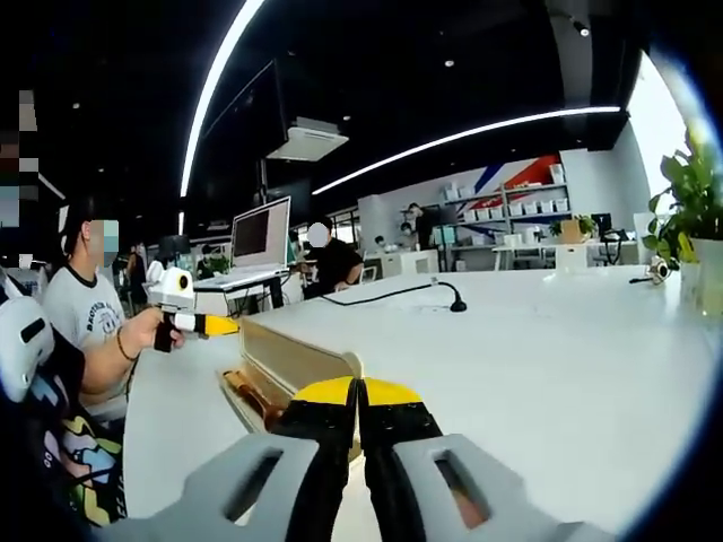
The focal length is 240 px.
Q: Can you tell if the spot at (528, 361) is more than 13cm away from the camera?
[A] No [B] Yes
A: B
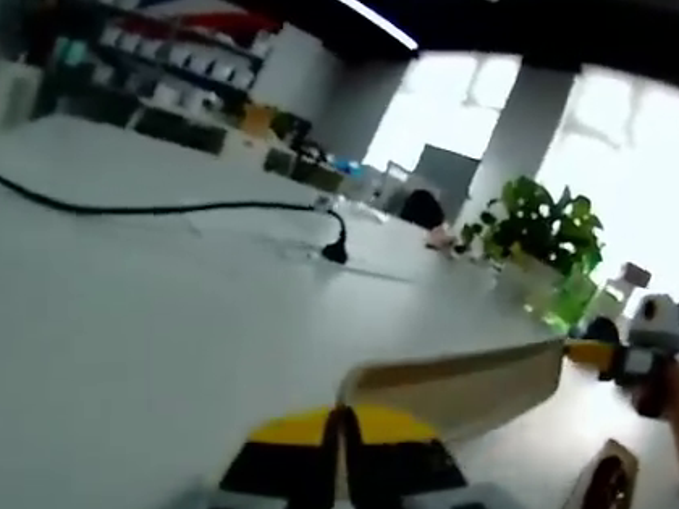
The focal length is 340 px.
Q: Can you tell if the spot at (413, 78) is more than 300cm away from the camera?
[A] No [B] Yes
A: B
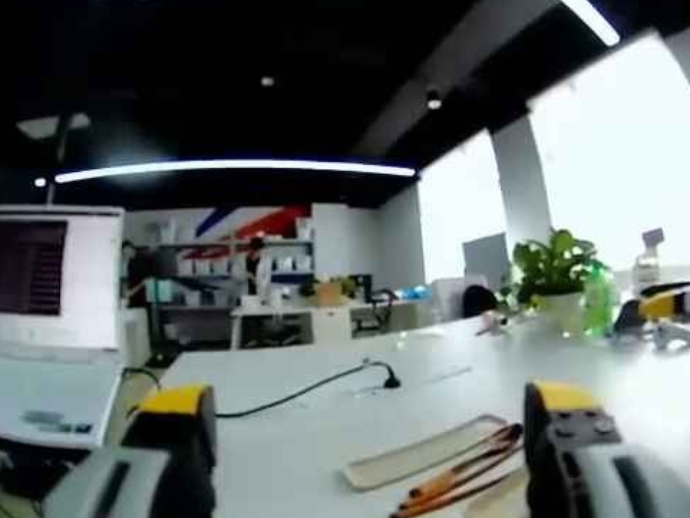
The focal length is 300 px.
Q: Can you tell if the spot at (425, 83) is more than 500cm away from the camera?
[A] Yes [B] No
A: B
